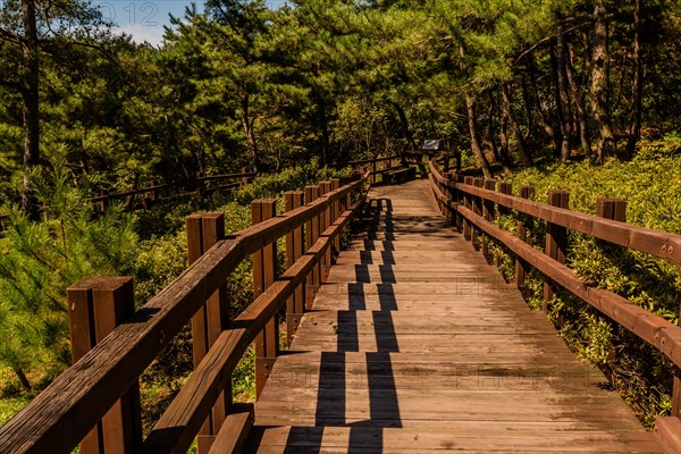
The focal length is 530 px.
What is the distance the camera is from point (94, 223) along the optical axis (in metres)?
6.01

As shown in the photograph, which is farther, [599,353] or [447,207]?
[447,207]

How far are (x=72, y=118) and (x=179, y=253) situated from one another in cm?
1301

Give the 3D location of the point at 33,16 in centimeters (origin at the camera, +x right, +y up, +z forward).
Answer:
(-829, 569, 1434)

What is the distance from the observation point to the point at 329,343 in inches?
187

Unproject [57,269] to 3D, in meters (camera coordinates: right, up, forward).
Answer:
(-3.24, -0.49, 6.07)

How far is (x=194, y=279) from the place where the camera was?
7.62 feet

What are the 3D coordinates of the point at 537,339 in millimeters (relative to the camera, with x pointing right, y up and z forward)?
(1751, -1004, 4719)

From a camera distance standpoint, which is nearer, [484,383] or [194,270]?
[194,270]

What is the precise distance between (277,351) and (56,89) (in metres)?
17.5

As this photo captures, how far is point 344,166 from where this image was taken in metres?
26.6

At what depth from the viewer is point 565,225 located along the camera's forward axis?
4.11 meters

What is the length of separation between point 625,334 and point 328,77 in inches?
762

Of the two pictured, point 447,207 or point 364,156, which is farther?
point 364,156

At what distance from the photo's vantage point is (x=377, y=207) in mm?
16547

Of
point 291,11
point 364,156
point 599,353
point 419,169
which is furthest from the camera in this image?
point 364,156

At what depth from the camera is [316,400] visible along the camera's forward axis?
11.9 ft

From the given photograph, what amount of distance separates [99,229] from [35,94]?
36.9 ft

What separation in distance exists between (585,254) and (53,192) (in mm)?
5514

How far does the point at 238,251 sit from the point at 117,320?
1368 mm

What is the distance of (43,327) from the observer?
605 centimetres

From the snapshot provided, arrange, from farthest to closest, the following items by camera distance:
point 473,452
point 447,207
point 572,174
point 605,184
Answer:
point 447,207 > point 572,174 > point 605,184 > point 473,452

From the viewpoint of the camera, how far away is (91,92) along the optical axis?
18.4 m
